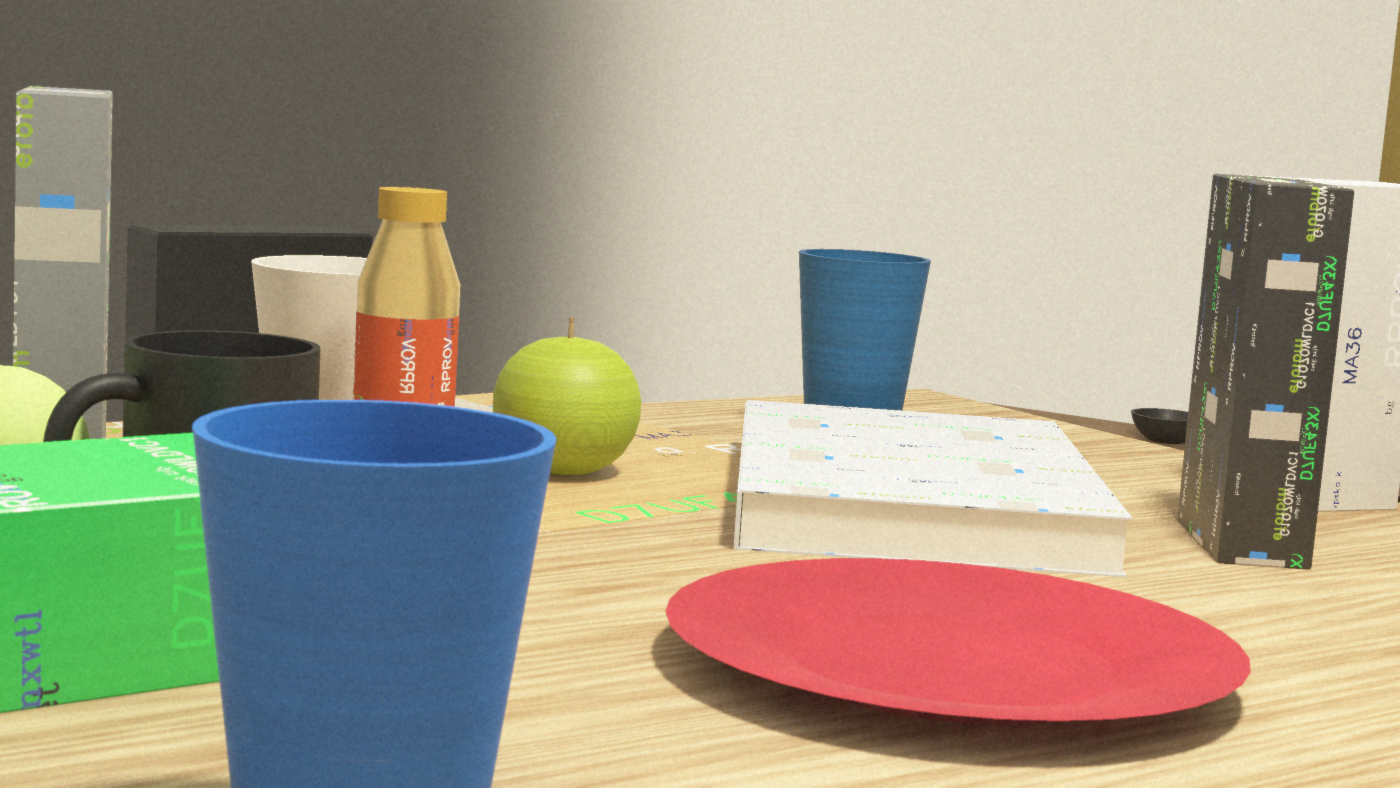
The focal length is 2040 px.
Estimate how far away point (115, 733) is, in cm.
58.0
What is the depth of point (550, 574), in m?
0.793
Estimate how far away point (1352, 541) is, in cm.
95.2
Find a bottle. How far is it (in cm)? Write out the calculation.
Position in the image: (408, 304)
Endpoints: (357, 293), (459, 298)
Size in pixels = sqrt((459 - 357)^2 + (298 - 293)^2) = 102 px
Actual size ≈ 4.5 cm
Distance from the camera = focal length * actual size / size in pixels = 2040 * 4.5 / 102 = 90.0 cm
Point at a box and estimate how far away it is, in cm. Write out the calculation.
Position in the image: (1264, 368)
Endpoints: (1243, 564), (1284, 178)
Size in pixels = sqrt((1284 - 1243)^2 + (564 - 178)^2) = 388 px
Actual size ≈ 16.7 cm
Distance from the camera = focal length * actual size / size in pixels = 2040 * 16.7 / 388 = 87.8 cm
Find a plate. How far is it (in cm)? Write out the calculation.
Position in the image: (958, 640)
Endpoints: (667, 616), (1250, 669)
Size in pixels = sqrt((1250 - 667)^2 + (669 - 616)^2) = 585 px
Actual size ≈ 19.3 cm
Distance from the camera = focal length * actual size / size in pixels = 2040 * 19.3 / 585 = 67.3 cm
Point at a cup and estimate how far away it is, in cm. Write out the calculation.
Position in the image: (859, 325)
Endpoints: (801, 324), (916, 332)
Size in pixels = sqrt((916 - 801)^2 + (332 - 324)^2) = 115 px
Actual size ≈ 6.2 cm
Distance from the camera = focal length * actual size / size in pixels = 2040 * 6.2 / 115 = 110.0 cm
